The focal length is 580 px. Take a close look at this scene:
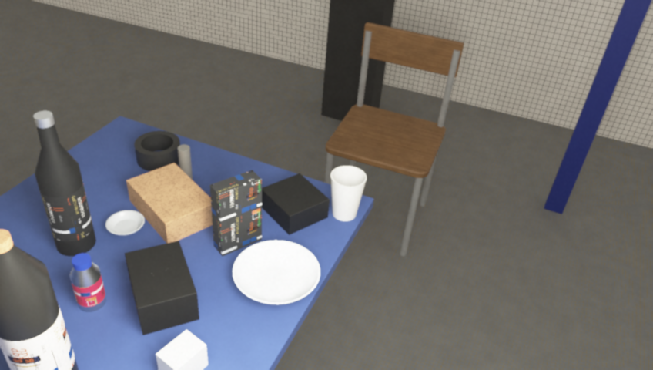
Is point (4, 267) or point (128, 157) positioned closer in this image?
point (4, 267)

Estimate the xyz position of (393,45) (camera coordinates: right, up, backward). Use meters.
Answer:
(0.285, 0.589, -2.452)

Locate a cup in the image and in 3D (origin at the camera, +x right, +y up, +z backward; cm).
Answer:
(345, 194), at (4.0, -2.1, -123.4)

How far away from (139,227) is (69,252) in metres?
0.14

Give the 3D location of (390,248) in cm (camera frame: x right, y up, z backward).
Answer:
(28.9, -28.5, -259.8)

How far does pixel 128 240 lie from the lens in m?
1.20

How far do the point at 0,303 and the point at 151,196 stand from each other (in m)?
0.49

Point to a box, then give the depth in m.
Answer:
[295,203], 1.241 m

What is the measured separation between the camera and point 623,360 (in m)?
2.20

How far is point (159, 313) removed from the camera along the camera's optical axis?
99.5cm

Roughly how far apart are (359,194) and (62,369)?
65.4cm

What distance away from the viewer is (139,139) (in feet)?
4.59

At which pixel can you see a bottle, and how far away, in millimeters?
(62, 191), 1053 millimeters

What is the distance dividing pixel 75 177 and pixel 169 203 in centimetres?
20.5

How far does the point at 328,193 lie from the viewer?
4.485 ft

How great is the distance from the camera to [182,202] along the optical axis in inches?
47.72

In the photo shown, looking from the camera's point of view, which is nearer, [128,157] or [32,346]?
[32,346]

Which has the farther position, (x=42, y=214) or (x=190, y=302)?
(x=42, y=214)

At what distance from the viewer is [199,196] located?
4.042ft

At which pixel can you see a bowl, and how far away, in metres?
(276,272), 1.148 metres

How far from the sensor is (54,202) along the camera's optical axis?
106.3 centimetres
